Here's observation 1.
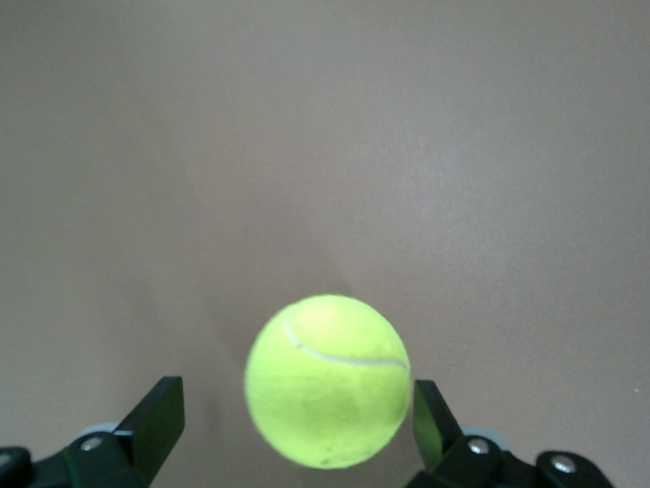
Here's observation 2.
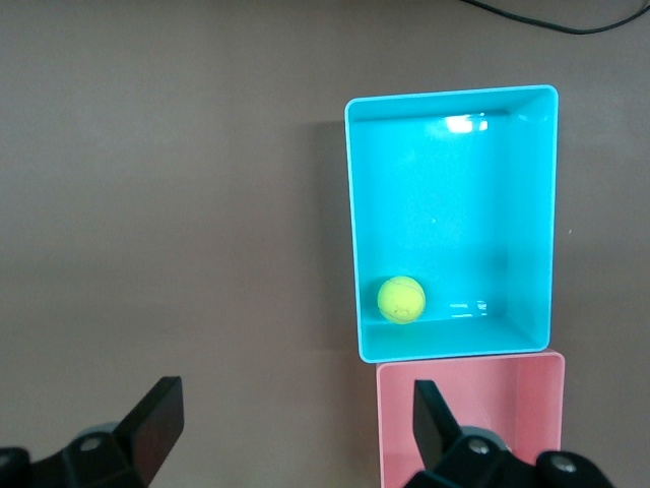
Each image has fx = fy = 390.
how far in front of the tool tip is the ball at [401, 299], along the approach 35.4 centimetres
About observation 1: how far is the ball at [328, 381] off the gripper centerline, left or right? right by 1.1 centimetres
